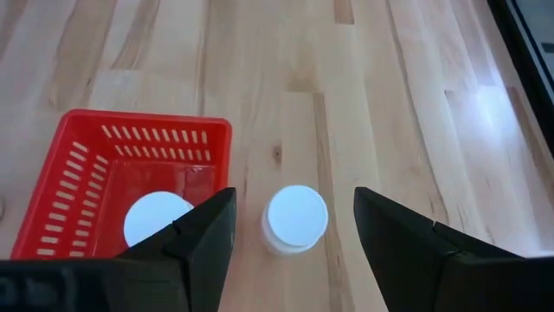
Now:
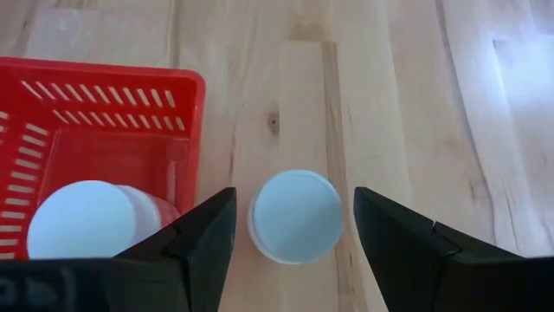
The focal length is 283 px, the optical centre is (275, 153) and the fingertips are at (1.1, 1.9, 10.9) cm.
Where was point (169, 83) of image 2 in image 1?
[206, 127]
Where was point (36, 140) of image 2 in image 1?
[101, 168]
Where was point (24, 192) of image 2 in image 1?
[92, 207]
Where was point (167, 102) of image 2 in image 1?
[201, 140]
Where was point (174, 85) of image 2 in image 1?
[209, 128]
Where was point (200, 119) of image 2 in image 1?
[228, 152]
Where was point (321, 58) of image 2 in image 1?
[312, 106]
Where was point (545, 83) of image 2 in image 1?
[486, 124]
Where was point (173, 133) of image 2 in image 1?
[201, 162]
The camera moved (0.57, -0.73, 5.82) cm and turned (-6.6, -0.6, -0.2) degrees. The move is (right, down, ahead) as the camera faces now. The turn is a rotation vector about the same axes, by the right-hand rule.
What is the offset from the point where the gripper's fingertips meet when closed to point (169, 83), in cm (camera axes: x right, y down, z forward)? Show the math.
In image 1: (206, 127)
Lens distortion: small
Without the rotation = (206, 127) rotated by (6.6, 0.6, 0.2) degrees = (208, 93)
Parallax in x = 208 - 169 = 39 px
Pixels from centre = 208 - 275 = -67 px
Depth = (focal length * move right - pixels from centre * move ahead) / parallax = (283 * 0.57 - (-67) * 5.82) / 39 = (161.31 - (-389.94)) / 39 = 551.25 / 39 = 14.1 cm
Right of the camera = (x - centre x) * depth / focal length = (169 - 275) * 14.1 / 283 = -5.3 cm
Down from the camera = (y - centre y) * depth / focal length = (83 - 153) * 14.1 / 283 = -3.5 cm
From the fingertips = (right, down, depth) - fingertips = (-5.3, -3.5, 14.1) - (1.1, 1.9, 10.9) = (-6.4, -5.4, 3.2) cm
Between the fingers? no
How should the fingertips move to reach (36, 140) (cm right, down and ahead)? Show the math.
In image 1: (101, 168)
Lens distortion: small
Without the rotation = (101, 168) rotated by (6.6, 0.6, 0.2) degrees = (105, 135)
Parallax in x = 105 - 36 = 69 px
Pixels from centre = 105 - 275 = -170 px
Depth = (focal length * move right - pixels from centre * move ahead) / parallax = (283 * 0.57 - (-170) * 5.82) / 69 = (161.31 - (-989.4)) / 69 = 1150.71 / 69 = 16.7 cm
Right of the camera ≈ -14.3 cm
Down from the camera ≈ -0.8 cm
From the fingertips = (right, down, depth) - fingertips = (-14.3, -0.8, 16.7) - (1.1, 1.9, 10.9) = (-15.4, -2.7, 5.8) cm
Between the fingers? no
